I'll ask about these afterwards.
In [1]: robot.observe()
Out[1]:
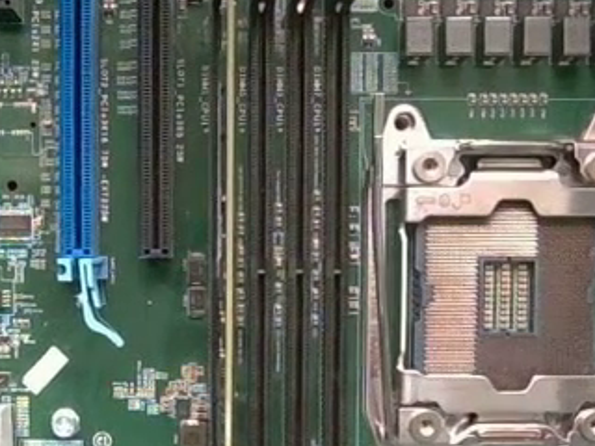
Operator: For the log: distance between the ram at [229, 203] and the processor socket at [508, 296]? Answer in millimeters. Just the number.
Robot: 87
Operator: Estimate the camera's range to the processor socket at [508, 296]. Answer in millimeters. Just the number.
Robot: 211
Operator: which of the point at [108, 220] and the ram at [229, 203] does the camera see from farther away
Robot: point at [108, 220]
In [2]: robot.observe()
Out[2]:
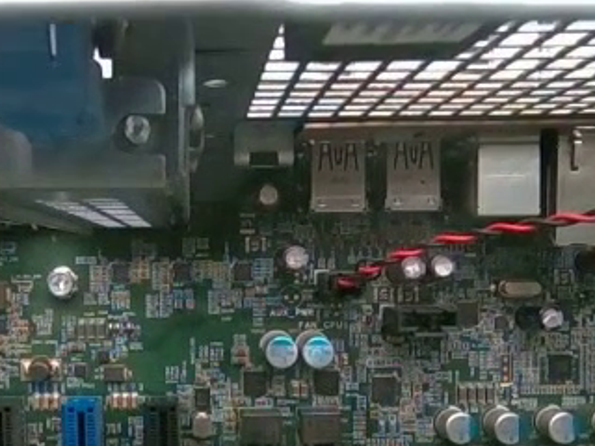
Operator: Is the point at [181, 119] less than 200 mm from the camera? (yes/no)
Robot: Yes
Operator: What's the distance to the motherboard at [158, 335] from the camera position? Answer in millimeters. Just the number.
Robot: 188
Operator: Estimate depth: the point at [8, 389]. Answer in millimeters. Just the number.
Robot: 182
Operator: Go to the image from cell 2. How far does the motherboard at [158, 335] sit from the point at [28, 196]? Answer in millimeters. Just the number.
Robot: 106
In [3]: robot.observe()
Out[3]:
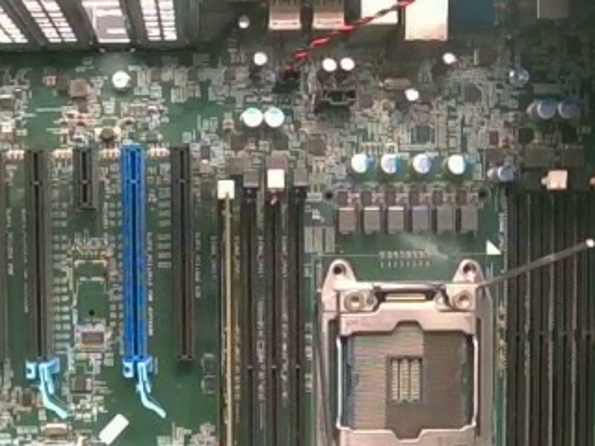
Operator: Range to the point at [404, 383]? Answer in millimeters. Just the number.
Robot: 326
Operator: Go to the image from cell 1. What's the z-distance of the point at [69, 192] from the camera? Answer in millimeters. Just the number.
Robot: 190
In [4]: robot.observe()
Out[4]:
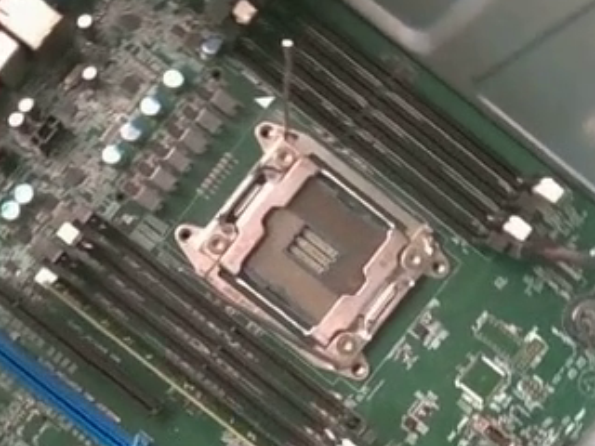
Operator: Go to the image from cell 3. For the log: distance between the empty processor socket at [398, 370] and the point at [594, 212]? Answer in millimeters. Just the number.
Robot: 110
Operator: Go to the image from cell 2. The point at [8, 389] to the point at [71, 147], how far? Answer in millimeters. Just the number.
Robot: 126
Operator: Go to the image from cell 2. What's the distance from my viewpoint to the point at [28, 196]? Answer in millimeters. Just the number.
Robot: 88
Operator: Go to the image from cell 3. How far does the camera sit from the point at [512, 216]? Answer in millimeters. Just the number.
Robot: 336
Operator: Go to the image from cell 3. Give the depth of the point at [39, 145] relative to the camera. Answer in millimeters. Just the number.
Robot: 311
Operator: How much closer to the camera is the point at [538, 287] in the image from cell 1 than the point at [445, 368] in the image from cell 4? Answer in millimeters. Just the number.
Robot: 120
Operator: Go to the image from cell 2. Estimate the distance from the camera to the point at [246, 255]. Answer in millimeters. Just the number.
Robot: 193
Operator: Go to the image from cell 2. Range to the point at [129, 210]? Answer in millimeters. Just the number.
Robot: 118
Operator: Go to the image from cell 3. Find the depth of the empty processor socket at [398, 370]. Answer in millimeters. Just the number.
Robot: 326
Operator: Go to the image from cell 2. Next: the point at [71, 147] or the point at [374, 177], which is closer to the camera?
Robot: point at [71, 147]
